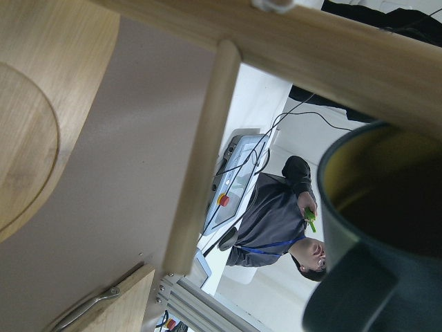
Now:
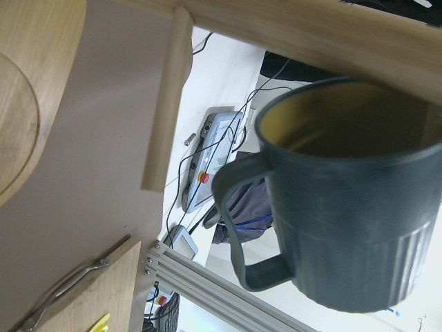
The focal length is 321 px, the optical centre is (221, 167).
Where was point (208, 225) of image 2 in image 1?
[224, 247]
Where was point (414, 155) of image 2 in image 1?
out of view
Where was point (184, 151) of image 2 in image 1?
hidden
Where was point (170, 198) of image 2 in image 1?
hidden
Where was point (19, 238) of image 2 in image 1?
[26, 268]
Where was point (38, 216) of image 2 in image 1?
[49, 245]
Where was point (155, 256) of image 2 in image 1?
[167, 285]
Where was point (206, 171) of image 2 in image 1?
[226, 194]
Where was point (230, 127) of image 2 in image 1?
[254, 150]
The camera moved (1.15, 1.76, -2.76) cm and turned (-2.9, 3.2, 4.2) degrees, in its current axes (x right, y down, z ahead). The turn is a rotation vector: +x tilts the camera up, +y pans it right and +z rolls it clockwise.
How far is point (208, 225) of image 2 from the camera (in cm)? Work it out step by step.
In image 1: (224, 247)
Lens distortion: small
Without the rotation = (224, 247) rotated by (2.9, -3.2, -4.2) degrees = (211, 230)
Shift in y = 230 - 225 = 5 px, too small to triangulate
Depth ≈ 122.7 cm
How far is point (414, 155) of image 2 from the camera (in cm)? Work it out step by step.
In image 1: out of view, so can't triangulate
Depth ≈ 11.3 cm
